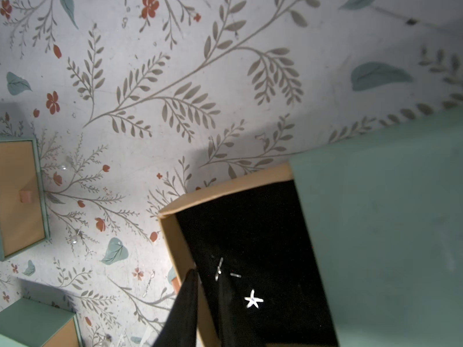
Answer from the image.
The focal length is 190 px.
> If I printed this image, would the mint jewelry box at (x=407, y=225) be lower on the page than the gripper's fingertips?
No.
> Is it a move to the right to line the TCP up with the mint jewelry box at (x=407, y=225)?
yes
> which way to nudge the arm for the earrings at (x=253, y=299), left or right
Easy: right.
